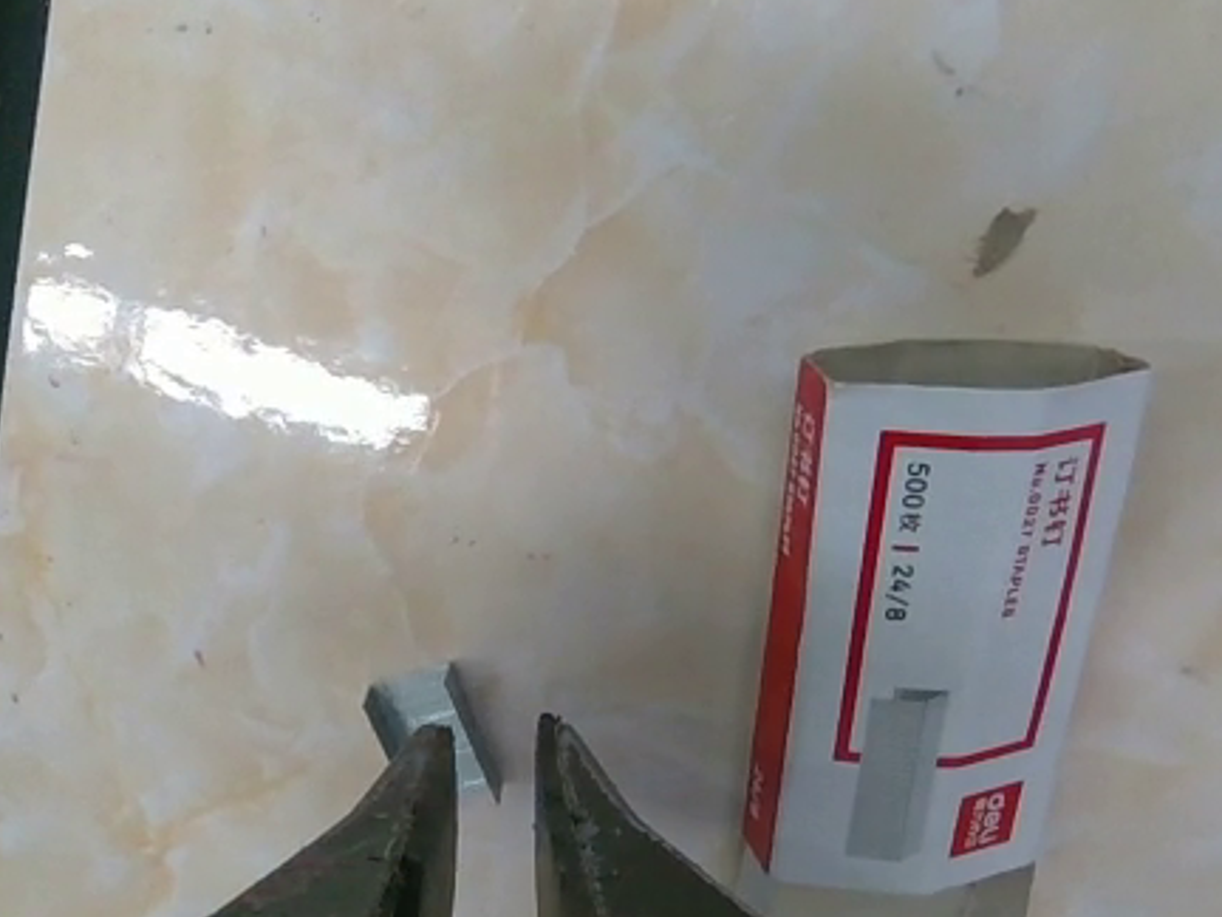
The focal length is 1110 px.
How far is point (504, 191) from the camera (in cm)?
13.0
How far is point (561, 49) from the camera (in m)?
0.12
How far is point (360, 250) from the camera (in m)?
0.13
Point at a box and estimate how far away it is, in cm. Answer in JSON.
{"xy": [960, 474], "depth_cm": 11.8}
